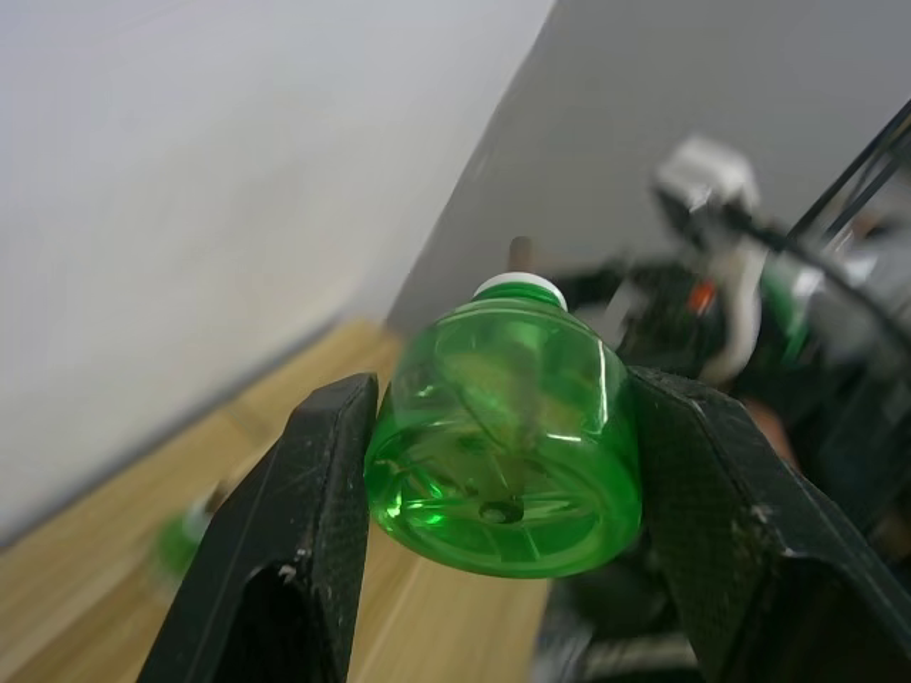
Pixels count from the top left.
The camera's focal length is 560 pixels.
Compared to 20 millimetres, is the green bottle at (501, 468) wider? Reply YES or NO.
YES
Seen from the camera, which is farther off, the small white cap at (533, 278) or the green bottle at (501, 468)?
I'd go with the small white cap.
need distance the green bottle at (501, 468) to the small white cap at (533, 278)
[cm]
5.3 centimetres
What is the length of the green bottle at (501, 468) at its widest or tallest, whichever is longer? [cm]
My estimate is 6.0 centimetres.
